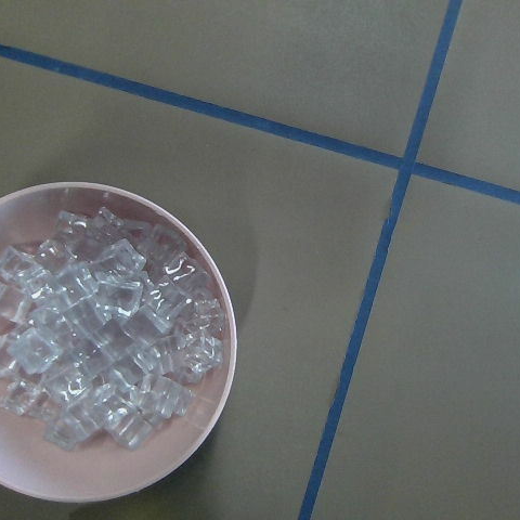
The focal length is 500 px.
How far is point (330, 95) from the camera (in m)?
0.400
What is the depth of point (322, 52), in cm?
39.9
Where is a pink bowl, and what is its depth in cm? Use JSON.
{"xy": [4, 444], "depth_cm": 34.2}
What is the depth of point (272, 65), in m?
0.398
